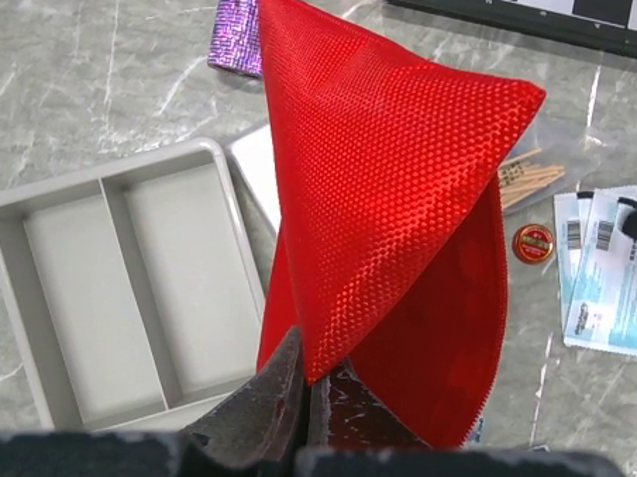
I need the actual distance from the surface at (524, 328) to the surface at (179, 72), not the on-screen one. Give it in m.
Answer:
The estimated distance from the surface at (179, 72) to the surface at (524, 328) is 0.279 m.
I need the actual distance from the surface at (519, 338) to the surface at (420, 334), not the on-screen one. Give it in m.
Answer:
The estimated distance from the surface at (420, 334) to the surface at (519, 338) is 0.220 m.
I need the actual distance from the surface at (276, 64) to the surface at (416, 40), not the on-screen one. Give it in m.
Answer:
The estimated distance from the surface at (416, 40) to the surface at (276, 64) is 0.258 m.
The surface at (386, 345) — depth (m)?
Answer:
Measured from the camera, the surface at (386, 345) is 0.166 m away.
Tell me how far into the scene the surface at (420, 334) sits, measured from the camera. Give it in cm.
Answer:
The estimated depth of the surface at (420, 334) from the camera is 16.4 cm.
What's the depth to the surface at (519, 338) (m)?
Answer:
The surface at (519, 338) has a depth from the camera of 0.356 m.
